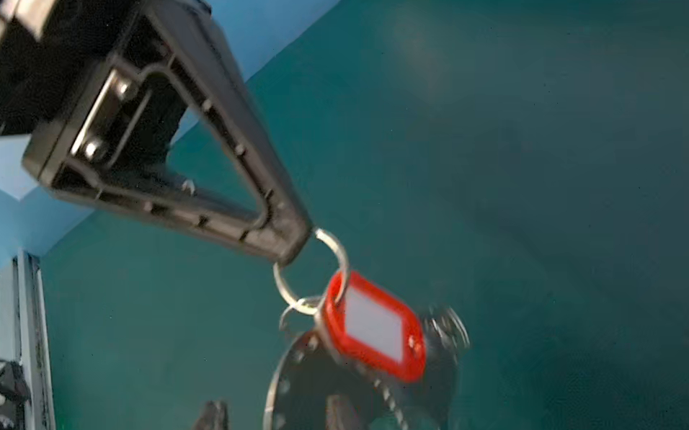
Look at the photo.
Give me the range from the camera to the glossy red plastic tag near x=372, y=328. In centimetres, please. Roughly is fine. 15 cm
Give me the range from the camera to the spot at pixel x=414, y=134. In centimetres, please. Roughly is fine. 47 cm
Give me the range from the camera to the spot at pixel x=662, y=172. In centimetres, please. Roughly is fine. 35 cm
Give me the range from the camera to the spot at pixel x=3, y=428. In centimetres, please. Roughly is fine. 41 cm
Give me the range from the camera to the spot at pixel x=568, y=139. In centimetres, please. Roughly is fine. 40 cm
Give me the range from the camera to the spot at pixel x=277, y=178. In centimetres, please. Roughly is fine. 14 cm
